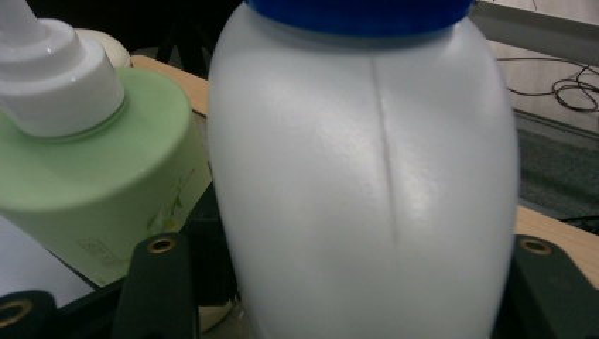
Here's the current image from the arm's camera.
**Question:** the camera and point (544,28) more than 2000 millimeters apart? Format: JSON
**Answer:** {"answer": false}

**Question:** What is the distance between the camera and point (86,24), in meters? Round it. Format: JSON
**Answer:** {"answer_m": 1.25}

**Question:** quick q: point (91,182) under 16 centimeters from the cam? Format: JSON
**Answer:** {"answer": true}

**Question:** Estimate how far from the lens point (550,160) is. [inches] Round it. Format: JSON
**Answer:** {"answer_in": 48}

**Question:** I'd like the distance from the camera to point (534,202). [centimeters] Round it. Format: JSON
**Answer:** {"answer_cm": 108}

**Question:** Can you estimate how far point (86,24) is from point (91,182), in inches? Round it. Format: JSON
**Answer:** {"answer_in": 60}

